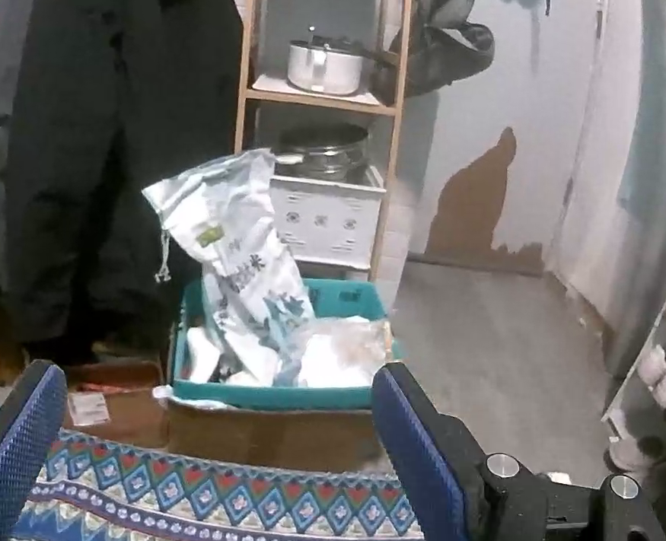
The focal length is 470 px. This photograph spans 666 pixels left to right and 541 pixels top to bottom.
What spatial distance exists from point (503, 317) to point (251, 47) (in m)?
1.276

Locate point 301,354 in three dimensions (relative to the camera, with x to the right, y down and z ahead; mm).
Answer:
(-46, 127, 709)

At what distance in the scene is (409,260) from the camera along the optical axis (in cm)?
188.7

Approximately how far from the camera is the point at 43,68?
1.707ft

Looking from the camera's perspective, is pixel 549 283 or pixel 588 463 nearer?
pixel 588 463

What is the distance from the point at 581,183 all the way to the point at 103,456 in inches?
74.49

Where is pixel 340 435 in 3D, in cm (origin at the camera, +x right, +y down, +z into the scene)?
(2.1, 26.3, 72.4)

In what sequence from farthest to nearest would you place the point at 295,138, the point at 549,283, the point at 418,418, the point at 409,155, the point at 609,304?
1. the point at 549,283
2. the point at 609,304
3. the point at 409,155
4. the point at 295,138
5. the point at 418,418

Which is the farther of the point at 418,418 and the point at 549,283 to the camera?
the point at 549,283

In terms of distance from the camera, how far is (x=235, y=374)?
71.0 cm

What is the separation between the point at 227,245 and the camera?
2.221 ft

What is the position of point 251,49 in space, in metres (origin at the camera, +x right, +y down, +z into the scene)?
(-0.133, -0.400, 0.777)

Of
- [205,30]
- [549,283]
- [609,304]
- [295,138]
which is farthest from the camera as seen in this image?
[549,283]

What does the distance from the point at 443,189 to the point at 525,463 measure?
1.053 m

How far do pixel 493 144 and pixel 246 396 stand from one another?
1.425 m

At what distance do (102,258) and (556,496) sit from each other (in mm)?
778

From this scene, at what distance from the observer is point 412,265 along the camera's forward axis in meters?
1.864

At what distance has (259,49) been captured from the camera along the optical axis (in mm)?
1002

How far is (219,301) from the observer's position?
69.0 centimetres

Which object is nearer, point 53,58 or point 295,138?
point 53,58

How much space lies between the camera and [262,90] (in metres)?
0.797

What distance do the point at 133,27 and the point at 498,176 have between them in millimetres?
1488

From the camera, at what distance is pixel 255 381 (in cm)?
68.2
